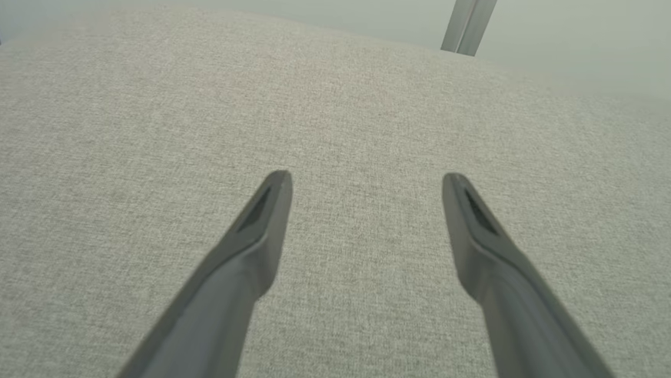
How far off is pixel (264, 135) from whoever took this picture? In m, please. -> 0.26 m.
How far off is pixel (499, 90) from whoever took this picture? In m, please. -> 0.37 m.
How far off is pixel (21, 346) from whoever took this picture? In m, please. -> 0.16 m.
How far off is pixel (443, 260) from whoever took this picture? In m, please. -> 0.21 m.
